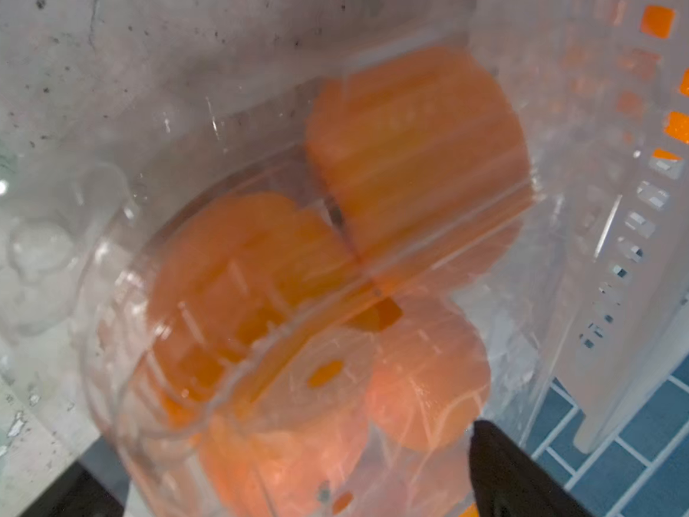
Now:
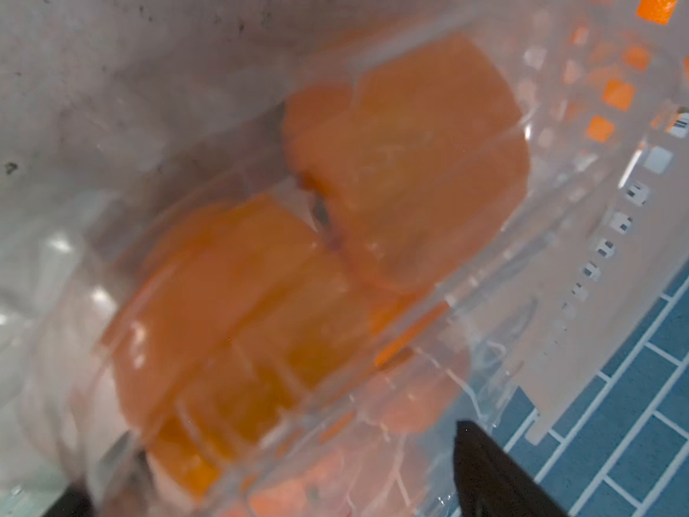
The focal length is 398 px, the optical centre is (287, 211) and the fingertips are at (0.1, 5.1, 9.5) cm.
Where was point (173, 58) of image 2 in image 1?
[240, 72]
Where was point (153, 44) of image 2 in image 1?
[224, 62]
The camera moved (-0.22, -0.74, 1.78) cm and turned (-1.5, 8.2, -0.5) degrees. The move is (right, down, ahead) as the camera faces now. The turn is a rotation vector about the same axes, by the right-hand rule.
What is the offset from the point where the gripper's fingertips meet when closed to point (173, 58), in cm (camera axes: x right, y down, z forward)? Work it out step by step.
Match in image 1: (240, 72)
Lens distortion: small
Corrected for the turn = (240, 72) rotated by (1.5, -8.2, 0.5) degrees = (181, 55)
Disparity in x = 181 - 173 = 8 px, too small to triangulate
Depth by eye ≈ 11.0 cm
Right of the camera ≈ -3.1 cm
Down from the camera ≈ -4.0 cm
Offset = (right, down, depth) - fingertips = (-3.1, -4.0, 11.0) - (0.1, 5.1, 9.5) = (-3.2, -9.1, 1.5) cm
Would the fingertips close on that exact spot? no
